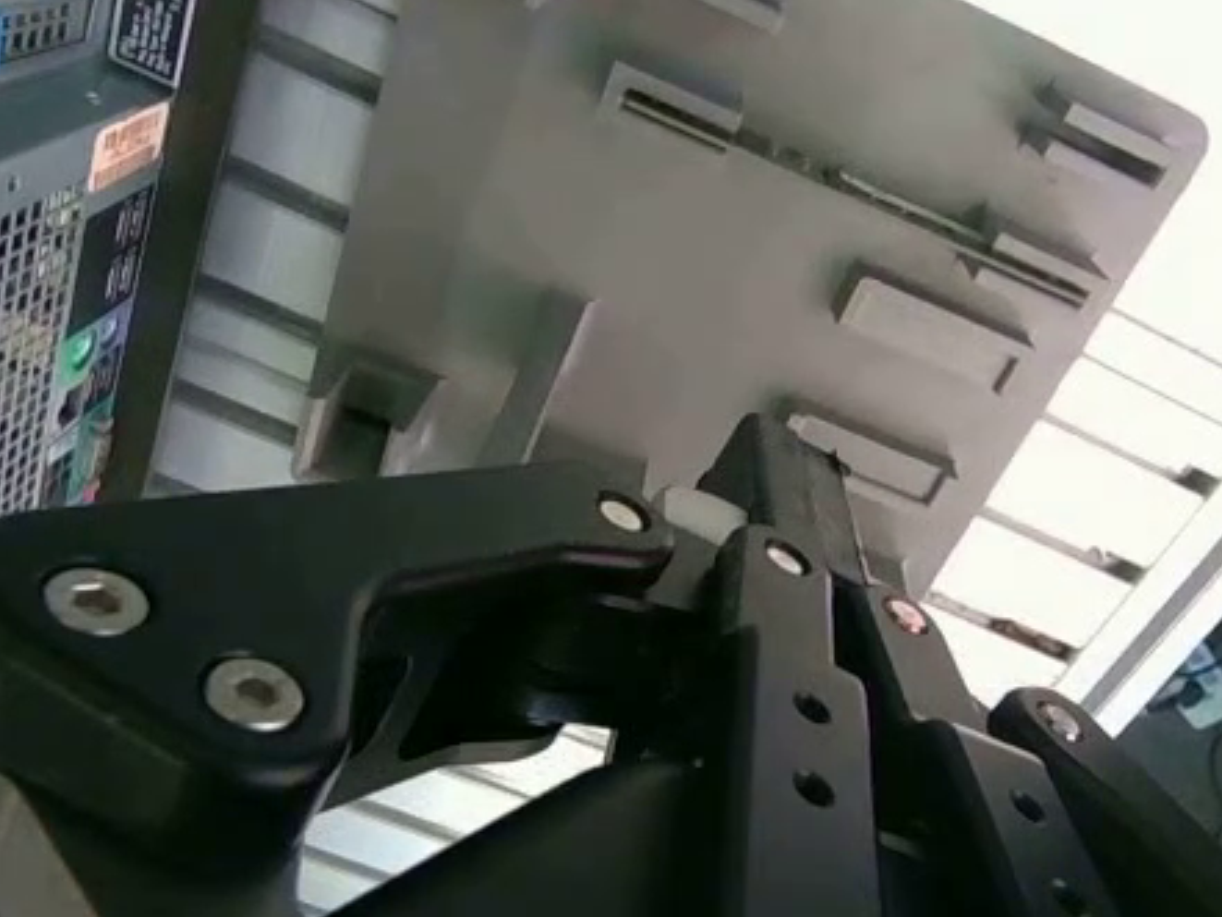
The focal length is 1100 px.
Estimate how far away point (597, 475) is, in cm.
12.3
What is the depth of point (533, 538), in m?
0.106
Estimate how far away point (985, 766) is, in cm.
9.9
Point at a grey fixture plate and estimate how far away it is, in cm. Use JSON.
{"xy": [677, 117], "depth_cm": 28.2}
